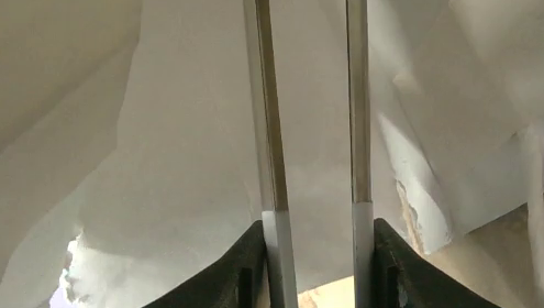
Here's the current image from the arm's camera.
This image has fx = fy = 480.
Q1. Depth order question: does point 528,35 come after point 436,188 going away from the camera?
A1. no

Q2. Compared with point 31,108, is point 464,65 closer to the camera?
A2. no

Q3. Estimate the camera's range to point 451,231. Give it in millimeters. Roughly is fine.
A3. Point 451,231 sits about 146 mm away.

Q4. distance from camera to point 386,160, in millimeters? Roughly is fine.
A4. Looks like 174 mm.

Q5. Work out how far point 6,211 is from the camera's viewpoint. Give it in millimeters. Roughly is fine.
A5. Around 95 mm.

